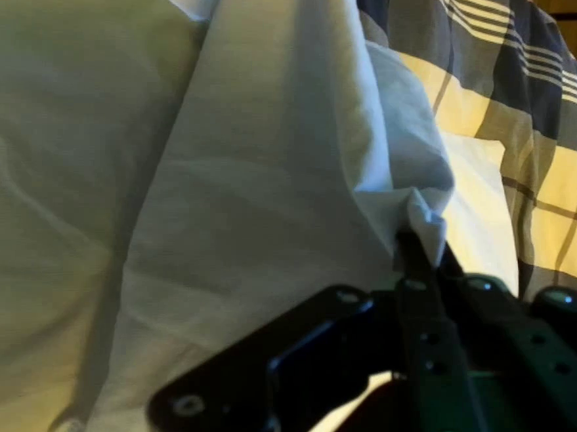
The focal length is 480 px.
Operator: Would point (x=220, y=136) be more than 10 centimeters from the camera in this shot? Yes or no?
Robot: yes
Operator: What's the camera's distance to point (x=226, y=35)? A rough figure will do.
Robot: 25 centimeters
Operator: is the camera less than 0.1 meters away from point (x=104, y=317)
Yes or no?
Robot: no
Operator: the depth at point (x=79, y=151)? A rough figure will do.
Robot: 23 centimeters
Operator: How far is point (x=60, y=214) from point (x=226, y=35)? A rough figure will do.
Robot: 12 centimeters
